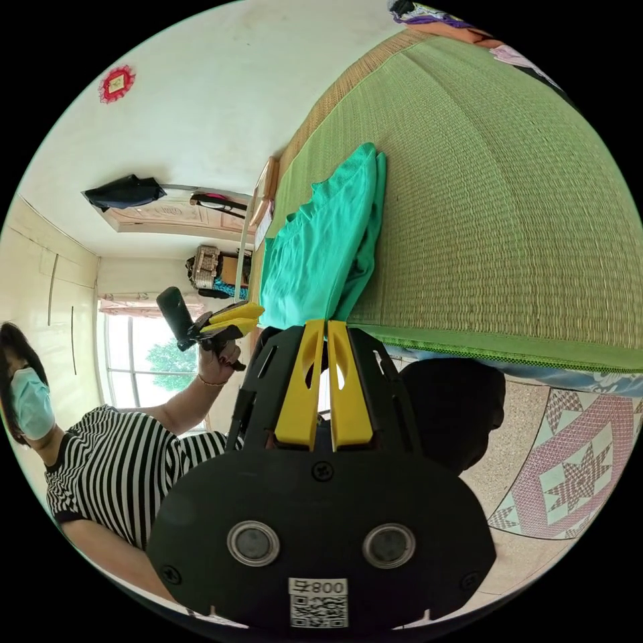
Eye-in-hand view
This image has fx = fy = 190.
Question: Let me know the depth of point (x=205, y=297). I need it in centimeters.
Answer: approximately 298.8 cm

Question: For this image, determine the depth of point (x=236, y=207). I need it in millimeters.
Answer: approximately 1361 mm

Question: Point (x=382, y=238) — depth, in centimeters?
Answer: approximately 26.8 cm

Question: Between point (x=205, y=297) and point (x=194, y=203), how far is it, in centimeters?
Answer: approximately 208.9 cm

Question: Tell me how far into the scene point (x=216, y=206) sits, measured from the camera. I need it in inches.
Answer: approximately 51.7 in

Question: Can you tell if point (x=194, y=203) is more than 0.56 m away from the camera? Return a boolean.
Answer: true

